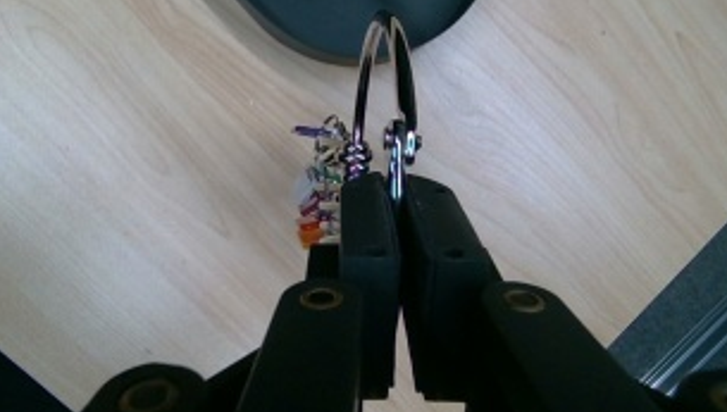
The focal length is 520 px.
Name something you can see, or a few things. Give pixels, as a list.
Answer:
- metal ring [384, 94]

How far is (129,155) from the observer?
28.3cm

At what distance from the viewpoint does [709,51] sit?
344 mm

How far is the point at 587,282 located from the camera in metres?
0.345

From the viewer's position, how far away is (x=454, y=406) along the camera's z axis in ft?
1.101

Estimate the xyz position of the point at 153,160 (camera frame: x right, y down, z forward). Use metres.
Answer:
(-0.117, -0.025, 0.286)

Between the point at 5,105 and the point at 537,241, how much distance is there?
319 mm

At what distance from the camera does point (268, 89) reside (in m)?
0.294

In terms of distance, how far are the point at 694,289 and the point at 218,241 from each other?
1.223 m

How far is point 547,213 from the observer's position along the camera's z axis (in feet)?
1.097

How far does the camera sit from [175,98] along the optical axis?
0.285m

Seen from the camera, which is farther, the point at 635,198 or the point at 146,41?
the point at 635,198

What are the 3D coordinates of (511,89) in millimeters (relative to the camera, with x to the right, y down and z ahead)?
(91, -72, 321)

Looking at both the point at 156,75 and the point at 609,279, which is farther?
the point at 609,279

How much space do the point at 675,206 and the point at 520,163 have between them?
117 mm

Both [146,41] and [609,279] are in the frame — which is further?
[609,279]

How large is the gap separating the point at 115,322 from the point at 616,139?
0.327 m

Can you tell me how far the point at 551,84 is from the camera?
1.070ft
